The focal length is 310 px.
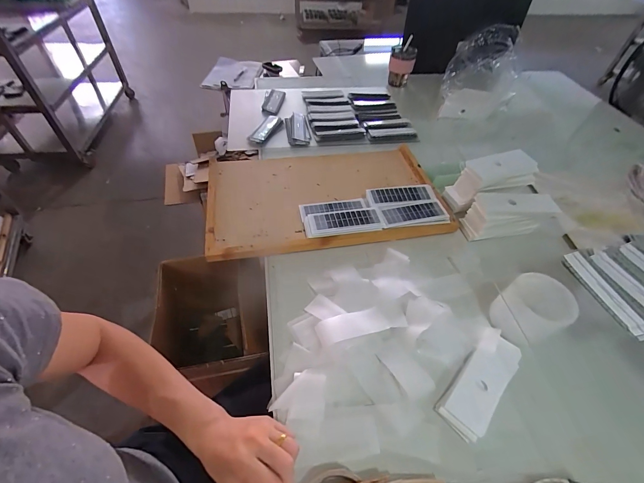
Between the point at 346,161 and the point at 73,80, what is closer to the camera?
the point at 346,161

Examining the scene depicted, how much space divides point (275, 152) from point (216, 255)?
36.2 centimetres

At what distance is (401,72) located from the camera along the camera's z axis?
1.186 metres

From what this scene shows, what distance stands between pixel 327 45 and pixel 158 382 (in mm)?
1820

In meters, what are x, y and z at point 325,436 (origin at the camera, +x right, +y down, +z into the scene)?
(0.004, 0.250, 0.397)

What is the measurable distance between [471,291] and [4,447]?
0.590m

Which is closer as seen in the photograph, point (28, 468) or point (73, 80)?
point (28, 468)

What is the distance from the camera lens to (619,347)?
50.4 centimetres

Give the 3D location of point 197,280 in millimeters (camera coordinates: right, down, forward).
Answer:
(-353, 111, 878)

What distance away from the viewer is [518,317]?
1.539 ft

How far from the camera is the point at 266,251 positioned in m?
0.583

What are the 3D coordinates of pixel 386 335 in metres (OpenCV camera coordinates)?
(0.097, 0.141, 0.467)

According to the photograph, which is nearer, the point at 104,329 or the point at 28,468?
the point at 28,468

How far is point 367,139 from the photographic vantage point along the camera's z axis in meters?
0.887

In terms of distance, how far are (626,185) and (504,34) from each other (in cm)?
74.0

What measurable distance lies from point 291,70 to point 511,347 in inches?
59.58

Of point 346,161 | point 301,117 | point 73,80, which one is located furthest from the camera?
point 73,80

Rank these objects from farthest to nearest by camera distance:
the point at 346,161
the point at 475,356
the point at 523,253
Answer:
the point at 346,161, the point at 523,253, the point at 475,356

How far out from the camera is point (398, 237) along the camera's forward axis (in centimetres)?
63.0

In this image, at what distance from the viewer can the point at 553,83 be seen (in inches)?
45.79

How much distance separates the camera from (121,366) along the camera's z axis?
0.378 m

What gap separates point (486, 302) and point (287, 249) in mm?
366

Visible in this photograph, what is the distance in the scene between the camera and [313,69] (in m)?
1.734
